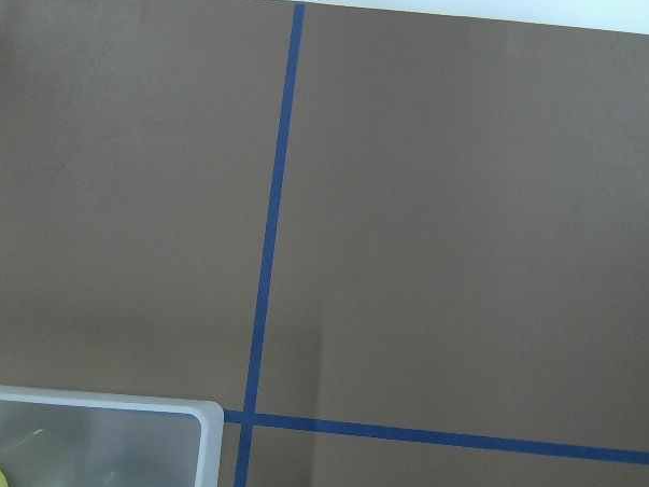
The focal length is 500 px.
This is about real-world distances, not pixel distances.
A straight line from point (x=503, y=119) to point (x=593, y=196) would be 11 cm long.
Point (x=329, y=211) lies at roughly 47 cm from the camera.
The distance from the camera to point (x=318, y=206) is 47 cm.
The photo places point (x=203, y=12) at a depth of 51 cm.
